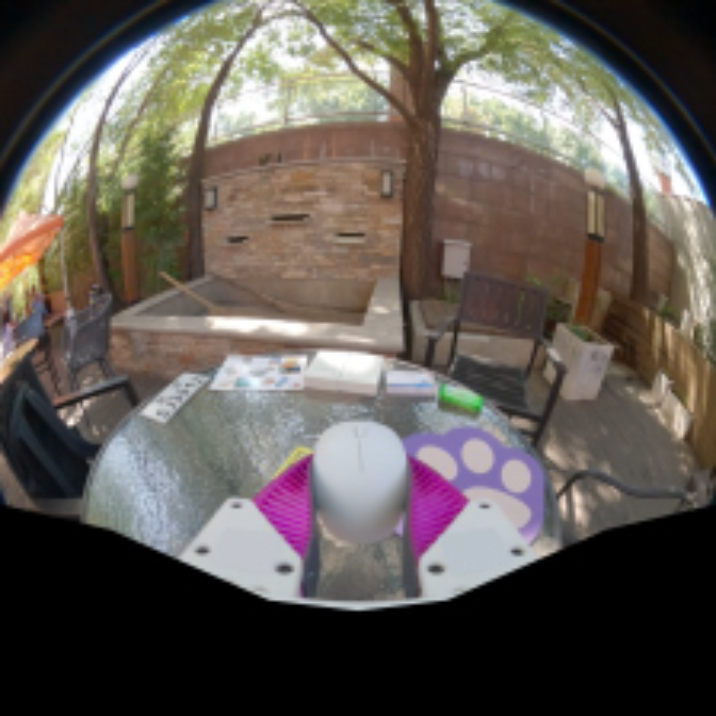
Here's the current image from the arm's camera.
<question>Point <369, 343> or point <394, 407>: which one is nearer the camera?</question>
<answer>point <394, 407></answer>
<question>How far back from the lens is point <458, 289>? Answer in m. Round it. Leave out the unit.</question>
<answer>3.2</answer>
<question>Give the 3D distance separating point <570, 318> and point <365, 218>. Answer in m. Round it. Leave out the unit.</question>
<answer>2.8</answer>
